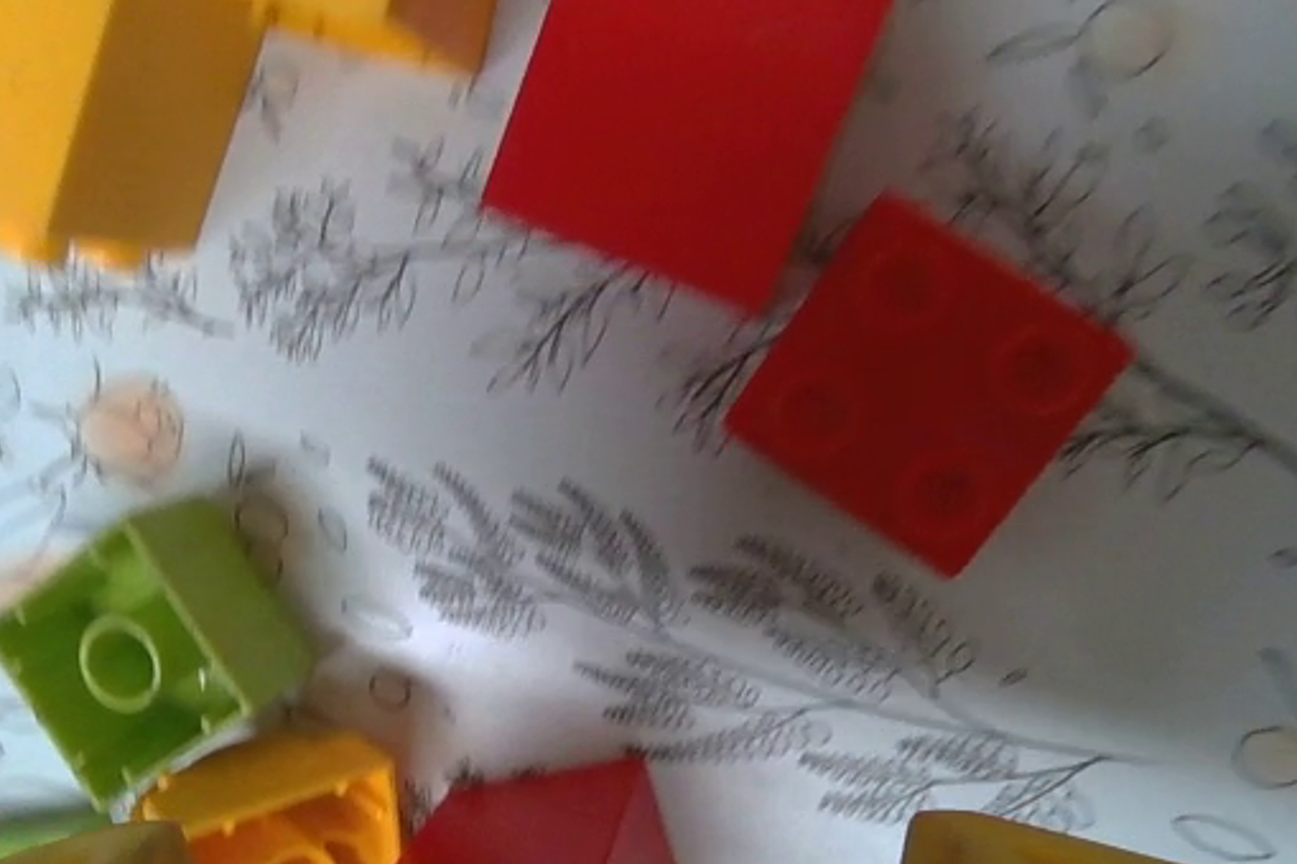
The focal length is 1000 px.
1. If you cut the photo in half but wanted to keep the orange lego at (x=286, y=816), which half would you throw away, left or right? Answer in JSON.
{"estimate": "right"}
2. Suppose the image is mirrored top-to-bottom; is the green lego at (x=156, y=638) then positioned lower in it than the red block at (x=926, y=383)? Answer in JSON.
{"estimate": "no"}
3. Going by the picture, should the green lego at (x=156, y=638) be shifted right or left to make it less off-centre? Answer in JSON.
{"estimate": "right"}
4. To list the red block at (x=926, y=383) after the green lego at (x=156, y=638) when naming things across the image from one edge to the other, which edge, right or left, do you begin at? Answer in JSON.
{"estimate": "left"}
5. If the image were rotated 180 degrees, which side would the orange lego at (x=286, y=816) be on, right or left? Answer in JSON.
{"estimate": "right"}
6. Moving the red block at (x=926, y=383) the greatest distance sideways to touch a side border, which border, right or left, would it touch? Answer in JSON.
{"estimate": "left"}
